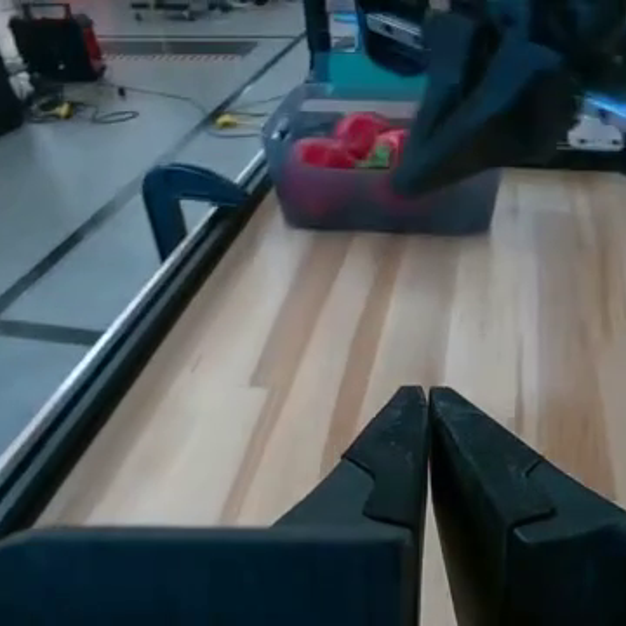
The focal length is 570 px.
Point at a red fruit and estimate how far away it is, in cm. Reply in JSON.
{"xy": [315, 150], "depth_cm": 44.9}
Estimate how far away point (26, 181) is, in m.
2.717
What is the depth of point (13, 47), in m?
3.817
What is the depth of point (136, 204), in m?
2.486
